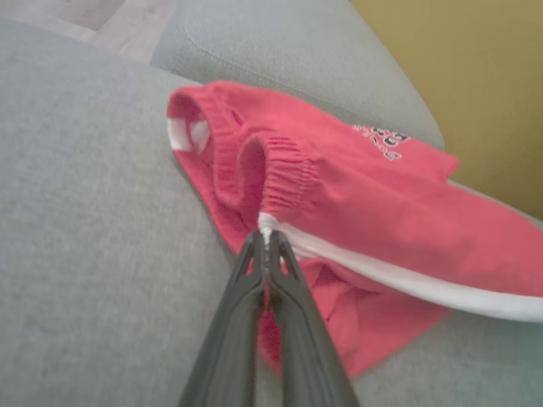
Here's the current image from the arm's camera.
> How far apart are the yellow wall at (515, 78) and pixel (489, 82) in real space, point to point?
A. 3.4 cm
B. 2.4 cm
C. 4.8 cm
C. 4.8 cm
> Tell me how far it is between pixel (337, 25) and pixel (330, 384).
A. 134.9 cm
B. 72.1 cm
B. 72.1 cm
> Pixel (26, 42) is how far from pixel (64, 150)?
A. 18.4 cm
B. 12.7 cm
B. 12.7 cm
> In this picture, how far from the camera is the yellow wall at (515, 78)?
A. 5.2 cm
B. 24.1 cm
C. 11.2 cm
D. 51.7 cm
D. 51.7 cm
